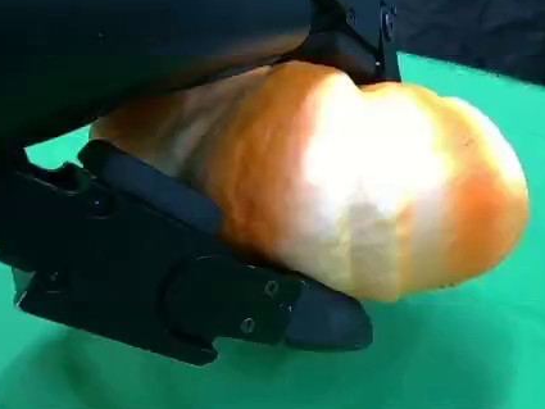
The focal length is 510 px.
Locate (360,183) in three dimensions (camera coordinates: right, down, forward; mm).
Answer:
(18, -4, 100)

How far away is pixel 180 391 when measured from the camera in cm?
14.3

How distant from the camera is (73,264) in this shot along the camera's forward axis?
8.2 centimetres

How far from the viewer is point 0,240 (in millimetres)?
77

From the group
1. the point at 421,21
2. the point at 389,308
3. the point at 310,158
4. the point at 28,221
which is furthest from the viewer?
the point at 421,21

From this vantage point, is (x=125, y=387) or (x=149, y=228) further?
(x=125, y=387)

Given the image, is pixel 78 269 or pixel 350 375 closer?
pixel 78 269

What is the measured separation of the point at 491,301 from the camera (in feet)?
0.580

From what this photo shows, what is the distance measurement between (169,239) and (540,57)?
82.5cm

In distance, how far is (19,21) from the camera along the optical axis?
6.0cm

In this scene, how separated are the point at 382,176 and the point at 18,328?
0.125 metres

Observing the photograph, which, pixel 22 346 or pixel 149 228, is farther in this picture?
pixel 22 346

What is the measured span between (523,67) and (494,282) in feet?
2.313

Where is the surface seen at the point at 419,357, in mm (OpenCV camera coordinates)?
(45, 47, 154)

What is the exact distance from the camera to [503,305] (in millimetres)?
176

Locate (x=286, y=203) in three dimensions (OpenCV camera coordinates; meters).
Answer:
(0.003, 0.000, 0.100)

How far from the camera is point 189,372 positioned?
0.149 m

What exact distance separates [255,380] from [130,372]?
0.035 meters

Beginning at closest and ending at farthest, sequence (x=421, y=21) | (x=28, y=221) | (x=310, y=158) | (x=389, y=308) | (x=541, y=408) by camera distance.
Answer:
(x=28, y=221) → (x=310, y=158) → (x=541, y=408) → (x=389, y=308) → (x=421, y=21)

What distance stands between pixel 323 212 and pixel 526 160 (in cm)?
23.6

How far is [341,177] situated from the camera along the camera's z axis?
10.0 centimetres

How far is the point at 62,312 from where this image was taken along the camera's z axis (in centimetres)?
8.3
